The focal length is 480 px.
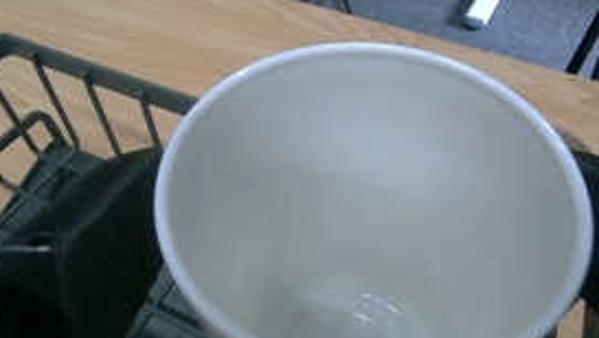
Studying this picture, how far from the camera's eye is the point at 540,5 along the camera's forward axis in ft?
4.818

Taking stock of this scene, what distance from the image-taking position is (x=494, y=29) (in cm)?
139.3

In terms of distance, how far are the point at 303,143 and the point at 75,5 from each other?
0.378m

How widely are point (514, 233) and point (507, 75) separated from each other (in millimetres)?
278

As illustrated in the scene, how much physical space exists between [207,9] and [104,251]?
1.160 feet

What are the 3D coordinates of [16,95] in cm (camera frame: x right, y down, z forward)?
(-19.3, -5.0, 32.6)

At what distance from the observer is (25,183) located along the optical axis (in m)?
0.225

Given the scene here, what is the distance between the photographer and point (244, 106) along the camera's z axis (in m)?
0.089

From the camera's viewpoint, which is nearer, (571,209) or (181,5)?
(571,209)

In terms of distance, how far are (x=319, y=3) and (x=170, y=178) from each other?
1.520 m

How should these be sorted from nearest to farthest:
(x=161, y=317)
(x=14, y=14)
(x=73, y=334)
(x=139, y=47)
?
(x=73, y=334) < (x=161, y=317) < (x=139, y=47) < (x=14, y=14)

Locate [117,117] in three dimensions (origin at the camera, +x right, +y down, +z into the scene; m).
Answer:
(-0.118, -0.034, 0.310)

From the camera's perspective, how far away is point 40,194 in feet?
0.736

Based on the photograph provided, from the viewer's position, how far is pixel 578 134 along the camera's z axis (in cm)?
29.0

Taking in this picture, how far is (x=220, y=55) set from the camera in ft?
1.151

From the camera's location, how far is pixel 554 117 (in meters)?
0.301

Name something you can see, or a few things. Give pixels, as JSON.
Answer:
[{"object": "white cup", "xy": [371, 220]}]

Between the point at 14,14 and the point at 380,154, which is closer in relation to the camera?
the point at 380,154
